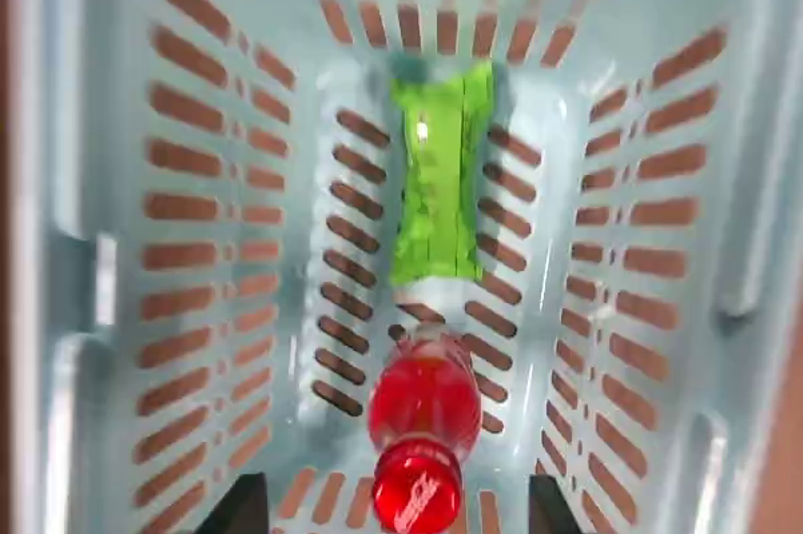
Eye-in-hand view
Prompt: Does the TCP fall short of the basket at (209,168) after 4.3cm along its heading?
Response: yes

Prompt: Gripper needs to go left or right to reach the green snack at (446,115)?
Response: right

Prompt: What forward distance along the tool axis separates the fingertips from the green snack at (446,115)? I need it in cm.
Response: 13.9

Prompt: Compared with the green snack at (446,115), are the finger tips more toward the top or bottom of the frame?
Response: bottom

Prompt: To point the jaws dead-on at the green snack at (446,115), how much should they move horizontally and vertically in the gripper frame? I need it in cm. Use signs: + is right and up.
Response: 1.7, 14.2

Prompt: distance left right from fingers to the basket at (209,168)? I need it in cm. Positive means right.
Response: -8.7

